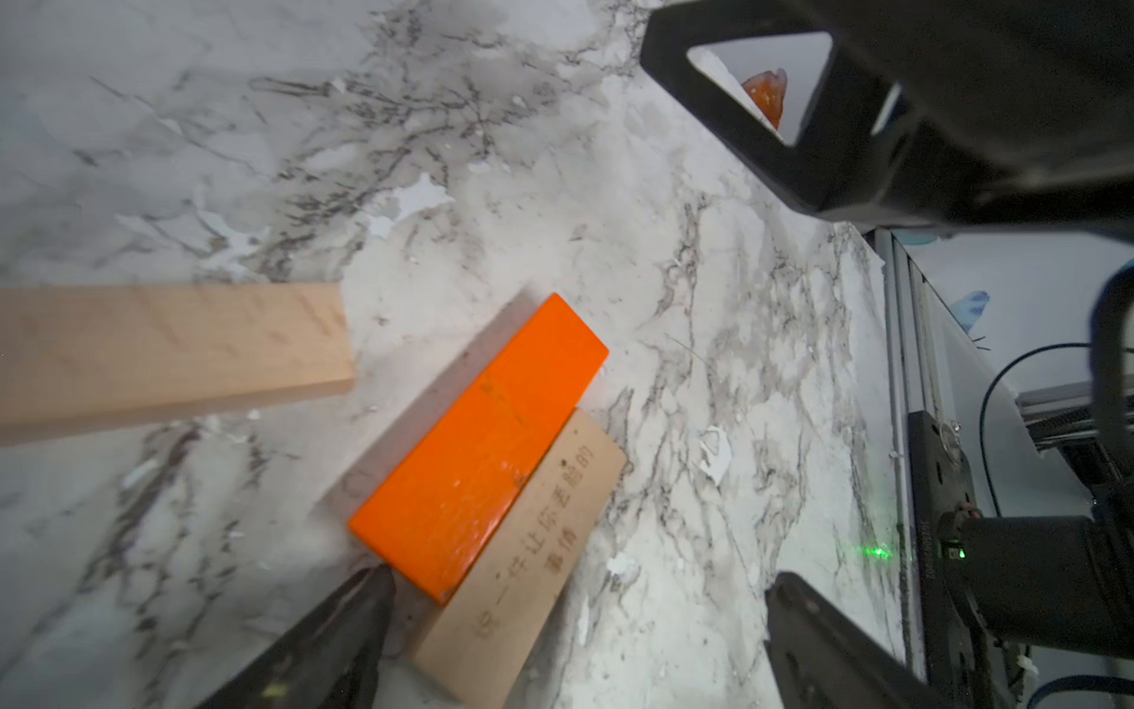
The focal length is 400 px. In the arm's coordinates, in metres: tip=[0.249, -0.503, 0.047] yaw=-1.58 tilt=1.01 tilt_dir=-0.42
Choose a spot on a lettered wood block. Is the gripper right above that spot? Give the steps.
Lettered wood block: pixel (534, 571)
Where the gripper would land: (538, 582)
Gap right in the picture ~ -0.002 m
Gap up in the picture ~ 0.002 m
Picture right, in the arm's axes = (cos(yaw), sin(yaw)) = (cos(-1.58), sin(-1.58)) = (-0.009, -1.000)
Picture up, in the arm's axes = (-sin(yaw), cos(yaw)) = (1.000, -0.009)
Move = gap right * picture right + gap up * picture up = -0.002 * (-0.009, -1.000) + 0.002 * (1.000, -0.009) = (0.002, 0.002) m
New position = tip + move = (0.249, -0.503) + (0.002, 0.002) = (0.251, -0.501) m
Distance to move = sqrt(0.002**2 + 0.002**2) = 0.003 m
Lined up (within 0.02 m)? 0.003 < 0.02, so yes
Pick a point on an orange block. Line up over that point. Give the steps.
Orange block: pixel (485, 448)
Where the gripper would land: (538, 582)
Gap right in the picture ~ -0.019 m
Gap up in the picture ~ 0.032 m
Picture right, in the arm's axes = (cos(yaw), sin(yaw)) = (cos(-1.58), sin(-1.58)) = (-0.009, -1.000)
Picture up, in the arm's axes = (-sin(yaw), cos(yaw)) = (1.000, -0.009)
Move = gap right * picture right + gap up * picture up = -0.019 * (-0.009, -1.000) + 0.032 * (1.000, -0.009) = (0.032, 0.019) m
New position = tip + move = (0.249, -0.503) + (0.032, 0.019) = (0.281, -0.484) m
Distance to move = sqrt(0.032**2 + 0.019**2) = 0.037 m
Lined up to begin with (within 0.02 m)? 0.037 >= 0.02, so no
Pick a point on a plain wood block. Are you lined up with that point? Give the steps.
Plain wood block: pixel (166, 349)
Where the gripper would land: (538, 582)
Gap right in the picture ~ -0.089 m
Gap up in the picture ~ 0.043 m
Picture right, in the arm's axes = (cos(yaw), sin(yaw)) = (cos(-1.58), sin(-1.58)) = (-0.009, -1.000)
Picture up, in the arm's axes = (-sin(yaw), cos(yaw)) = (1.000, -0.009)
Move = gap right * picture right + gap up * picture up = -0.089 * (-0.009, -1.000) + 0.043 * (1.000, -0.009) = (0.044, 0.089) m
New position = tip + move = (0.249, -0.503) + (0.044, 0.089) = (0.293, -0.414) m
Distance to move = sqrt(0.044**2 + 0.089**2) = 0.099 m
Lined up (within 0.02 m)? 0.099 >= 0.02, so no
